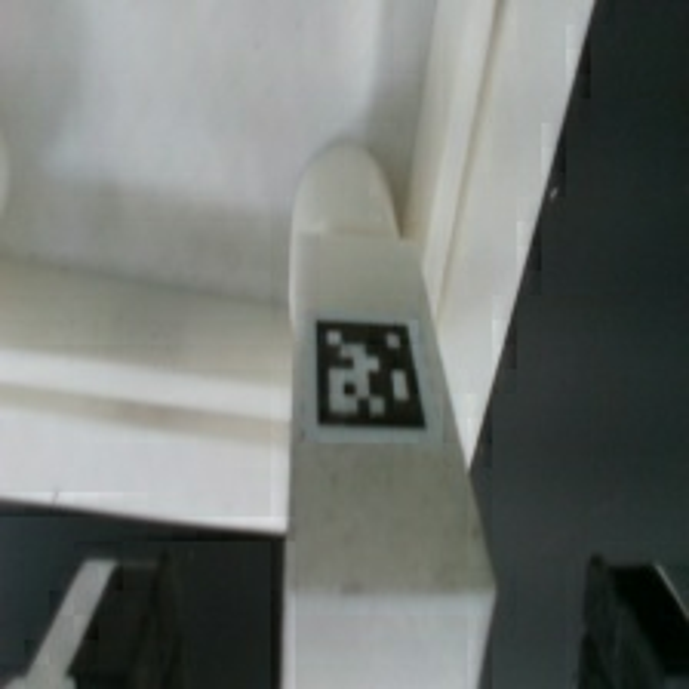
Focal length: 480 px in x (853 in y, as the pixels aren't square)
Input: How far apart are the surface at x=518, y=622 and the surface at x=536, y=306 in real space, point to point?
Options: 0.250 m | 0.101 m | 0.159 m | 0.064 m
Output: 0.101 m
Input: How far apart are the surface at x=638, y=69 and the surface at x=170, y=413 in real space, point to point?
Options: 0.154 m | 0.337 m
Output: 0.154 m
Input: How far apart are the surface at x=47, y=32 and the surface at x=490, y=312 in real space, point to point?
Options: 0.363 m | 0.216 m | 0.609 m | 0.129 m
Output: 0.129 m
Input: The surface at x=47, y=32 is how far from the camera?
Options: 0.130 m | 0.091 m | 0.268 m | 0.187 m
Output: 0.130 m
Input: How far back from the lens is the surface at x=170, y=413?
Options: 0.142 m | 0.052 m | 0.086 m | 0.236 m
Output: 0.142 m
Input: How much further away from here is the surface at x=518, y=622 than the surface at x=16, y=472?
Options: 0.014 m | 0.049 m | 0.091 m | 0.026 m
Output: 0.091 m
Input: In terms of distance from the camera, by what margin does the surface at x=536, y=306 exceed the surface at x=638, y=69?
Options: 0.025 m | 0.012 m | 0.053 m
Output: 0.025 m
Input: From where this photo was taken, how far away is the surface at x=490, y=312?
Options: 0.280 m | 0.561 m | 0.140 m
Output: 0.140 m
